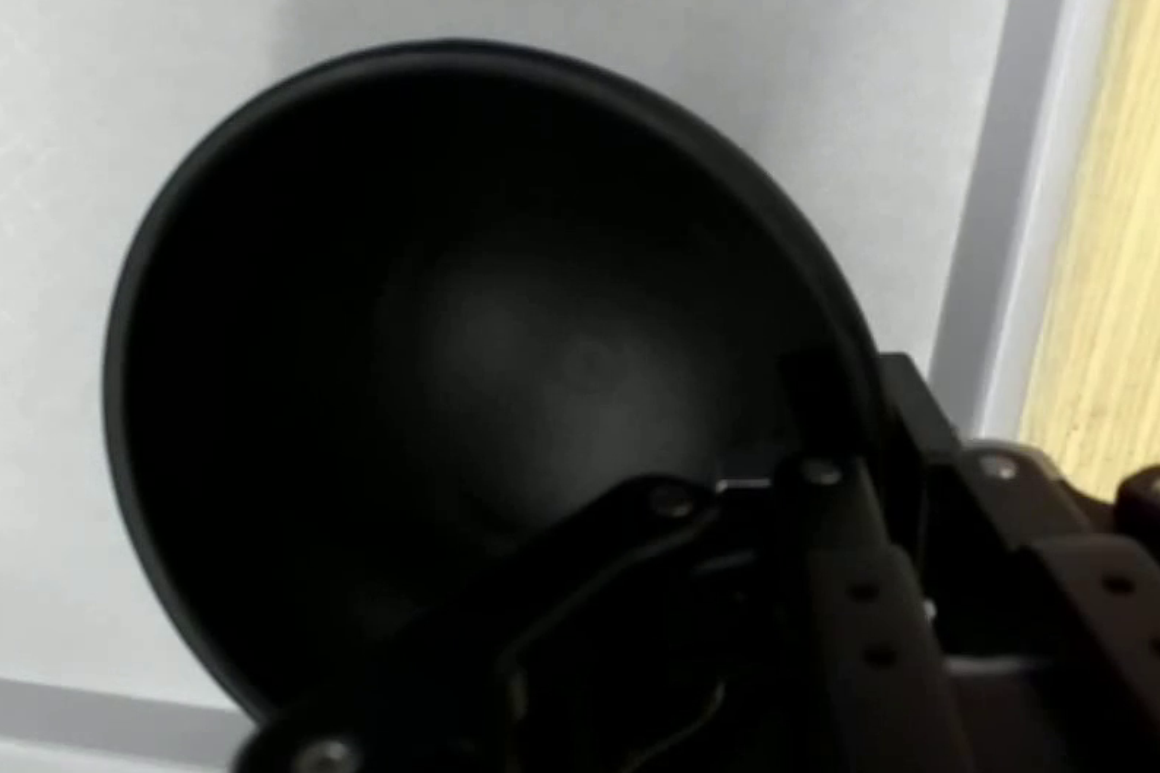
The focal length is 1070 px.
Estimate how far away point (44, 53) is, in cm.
26.5
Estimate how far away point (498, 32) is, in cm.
26.3
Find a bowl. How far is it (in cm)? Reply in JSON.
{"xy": [484, 310], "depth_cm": 20.7}
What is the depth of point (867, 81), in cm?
26.4
